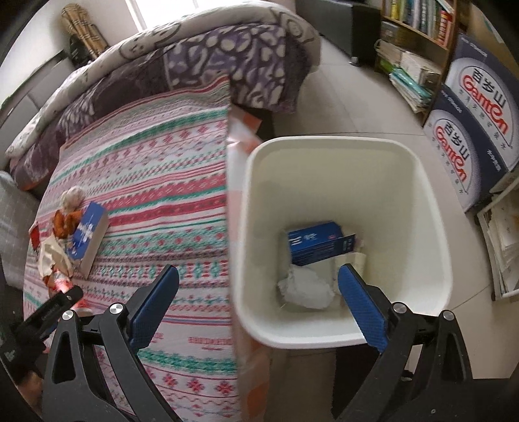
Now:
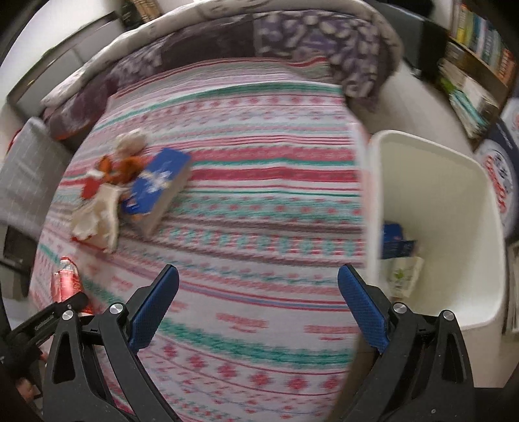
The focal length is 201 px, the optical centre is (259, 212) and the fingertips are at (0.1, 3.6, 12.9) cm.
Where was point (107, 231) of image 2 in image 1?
[64, 274]
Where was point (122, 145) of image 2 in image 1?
[65, 202]
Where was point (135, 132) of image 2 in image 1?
[73, 190]
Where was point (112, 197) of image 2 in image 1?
[61, 248]
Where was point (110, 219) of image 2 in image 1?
[64, 264]
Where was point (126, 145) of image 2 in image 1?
[67, 202]
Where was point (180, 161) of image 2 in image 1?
[99, 214]
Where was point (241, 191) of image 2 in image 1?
[139, 231]
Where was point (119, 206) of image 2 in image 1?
[69, 253]
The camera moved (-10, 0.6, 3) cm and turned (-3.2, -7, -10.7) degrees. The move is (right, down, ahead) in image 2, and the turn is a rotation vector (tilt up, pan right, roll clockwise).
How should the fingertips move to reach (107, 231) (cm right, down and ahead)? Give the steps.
Match in image 1: (64, 274)
Lens distortion: too large to triangulate
Estimated depth ≈ 18.2 cm
Right of the camera ≈ -17.5 cm
Down from the camera ≈ 2.2 cm
Offset = (right, down, depth) - fingertips = (-17.5, 2.2, 18.2) - (0.1, 3.6, 12.9) = (-17.6, -1.4, 5.3) cm
Would the fingertips close on that exact spot? no
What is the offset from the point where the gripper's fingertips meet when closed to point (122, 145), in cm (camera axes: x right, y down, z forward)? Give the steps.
Match in image 1: (65, 202)
Lens distortion: too large to triangulate
Estimated depth ≈ 23.6 cm
Right of the camera ≈ -20.5 cm
Down from the camera ≈ -10.0 cm
Offset = (right, down, depth) - fingertips = (-20.5, -10.0, 23.6) - (0.1, 3.6, 12.9) = (-20.6, -13.6, 10.7) cm
Would the fingertips close on that exact spot? no
